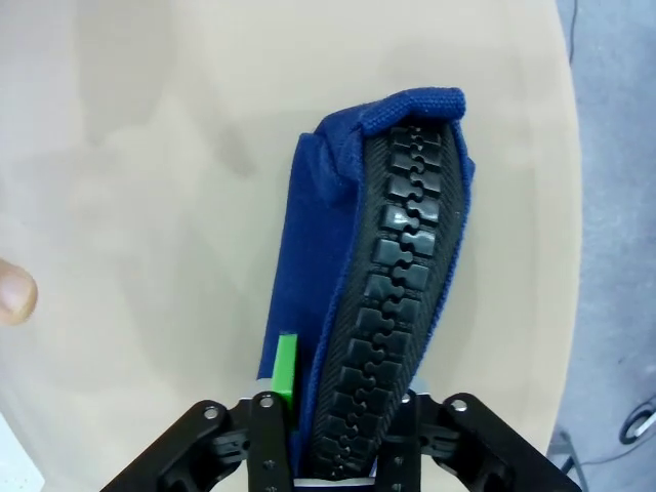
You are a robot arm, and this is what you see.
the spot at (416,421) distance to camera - 0.096 metres
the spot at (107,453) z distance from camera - 0.242 metres
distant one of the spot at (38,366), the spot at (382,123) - the spot at (38,366)
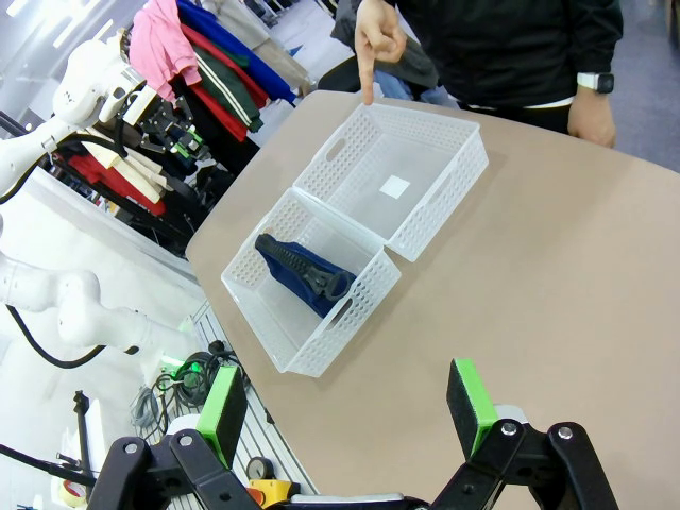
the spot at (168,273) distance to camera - 2.129 metres
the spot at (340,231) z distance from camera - 0.639 metres
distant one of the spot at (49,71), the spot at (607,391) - the spot at (49,71)
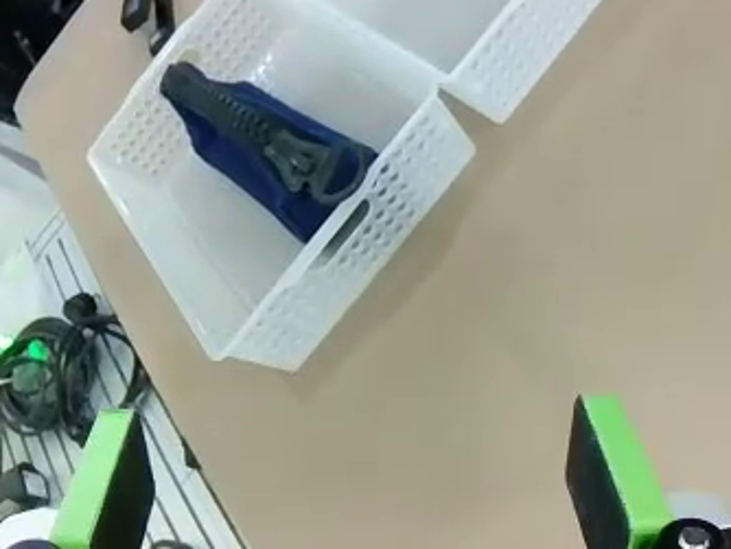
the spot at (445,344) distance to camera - 0.473 metres
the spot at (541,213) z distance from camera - 0.466 metres
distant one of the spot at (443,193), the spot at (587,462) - the spot at (443,193)
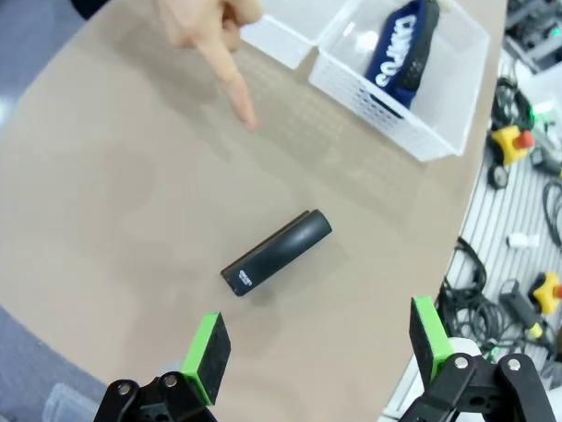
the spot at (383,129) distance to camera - 0.415 metres
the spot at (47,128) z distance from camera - 0.319 metres
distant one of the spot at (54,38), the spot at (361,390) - the spot at (54,38)
